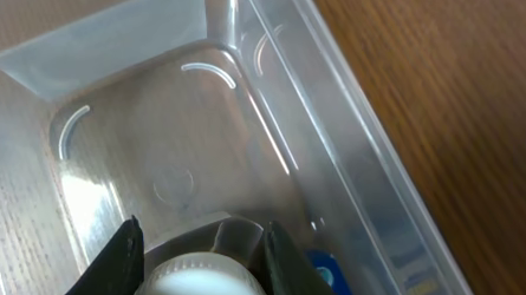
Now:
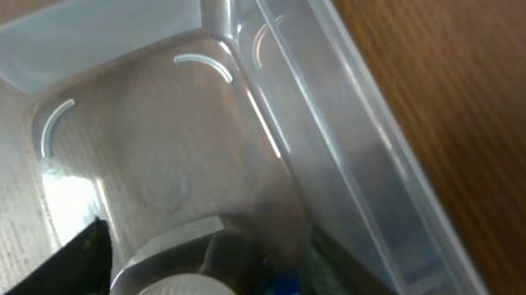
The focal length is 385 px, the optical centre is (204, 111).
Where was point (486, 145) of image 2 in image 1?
[471, 144]
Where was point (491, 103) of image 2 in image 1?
[475, 105]
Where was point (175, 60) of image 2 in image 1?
[182, 69]
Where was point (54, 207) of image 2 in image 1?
[72, 205]
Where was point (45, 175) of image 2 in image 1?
[63, 176]
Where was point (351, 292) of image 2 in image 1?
on the gripper
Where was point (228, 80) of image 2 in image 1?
[232, 86]
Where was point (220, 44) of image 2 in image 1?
[224, 53]
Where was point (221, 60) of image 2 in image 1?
[225, 68]
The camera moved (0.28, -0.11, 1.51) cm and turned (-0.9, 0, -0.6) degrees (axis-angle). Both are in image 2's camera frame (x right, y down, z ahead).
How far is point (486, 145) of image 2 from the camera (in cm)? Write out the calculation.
In image 1: (471, 144)
Lens distortion: small
Without the rotation = (471, 144) rotated by (0.9, 0, 0.6) degrees = (470, 141)
Shift in x = 470 − 486 = -16 px
Pixels from centre = 470 − 204 = 266 px
Depth = (focal length × move right − pixels from centre × move ahead) ÷ shift = (385 × 0.28 − 266 × 1.51) ÷ (-16) = (107.8 − 401.66) ÷ (-16) = -293.86 ÷ (-16) = 18.4 cm
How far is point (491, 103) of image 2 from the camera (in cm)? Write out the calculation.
In image 1: (475, 105)
Lens distortion: small
Without the rotation = (475, 105) rotated by (0.9, 0, 0.6) degrees = (475, 102)
Shift in x = 475 − 491 = -16 px
Pixels from centre = 475 − 204 = 271 px
Depth = (focal length × move right − pixels from centre × move ahead) ÷ shift = (385 × 0.28 − 271 × 1.51) ÷ (-16) = (107.8 − 409.21) ÷ (-16) = -301.41 ÷ (-16) = 18.8 cm
